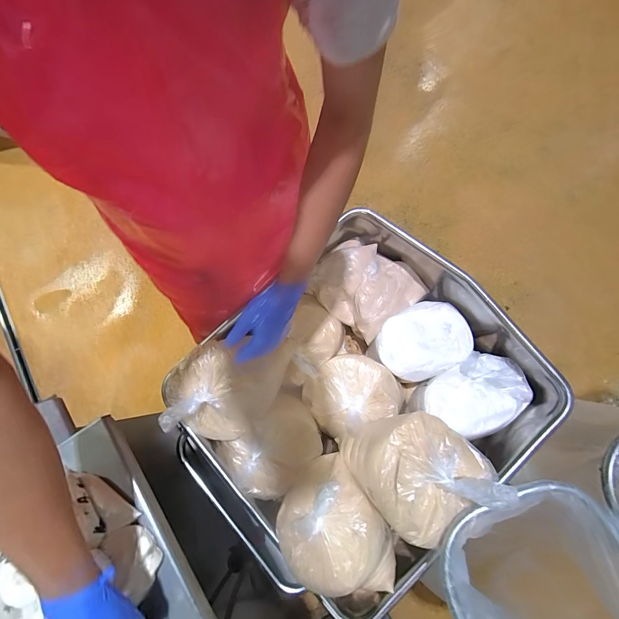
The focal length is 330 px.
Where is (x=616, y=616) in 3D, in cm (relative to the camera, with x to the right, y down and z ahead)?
(50.2, 50.2, 53.5)

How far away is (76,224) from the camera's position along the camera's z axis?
1667mm

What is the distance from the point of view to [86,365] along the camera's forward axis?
60.60 inches

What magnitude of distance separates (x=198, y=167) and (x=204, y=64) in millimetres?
98

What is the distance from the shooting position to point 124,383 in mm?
1501

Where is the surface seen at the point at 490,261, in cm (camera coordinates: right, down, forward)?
(84.7, -22.6, 152.8)

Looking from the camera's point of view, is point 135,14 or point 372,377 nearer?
point 135,14

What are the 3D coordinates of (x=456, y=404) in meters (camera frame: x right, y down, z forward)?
(0.362, 0.234, 0.807)

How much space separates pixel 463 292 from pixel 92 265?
5.641ft

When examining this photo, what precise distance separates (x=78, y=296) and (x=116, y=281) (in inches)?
7.96

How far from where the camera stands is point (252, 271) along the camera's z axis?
67.4cm

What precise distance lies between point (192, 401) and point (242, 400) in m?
0.106

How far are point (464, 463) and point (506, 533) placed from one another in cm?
45.2

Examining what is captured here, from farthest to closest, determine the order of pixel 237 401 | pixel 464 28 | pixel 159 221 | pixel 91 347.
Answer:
1. pixel 464 28
2. pixel 91 347
3. pixel 237 401
4. pixel 159 221

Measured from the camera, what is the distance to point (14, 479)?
302mm

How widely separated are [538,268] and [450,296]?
96.4cm

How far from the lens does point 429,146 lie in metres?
1.716

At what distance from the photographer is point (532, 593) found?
0.766 m

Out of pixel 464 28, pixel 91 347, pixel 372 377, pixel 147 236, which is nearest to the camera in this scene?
pixel 147 236

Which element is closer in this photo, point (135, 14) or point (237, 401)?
point (135, 14)

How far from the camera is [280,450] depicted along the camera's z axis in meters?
0.766

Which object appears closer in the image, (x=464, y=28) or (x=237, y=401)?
(x=237, y=401)

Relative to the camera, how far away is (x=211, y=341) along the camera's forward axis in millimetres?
771
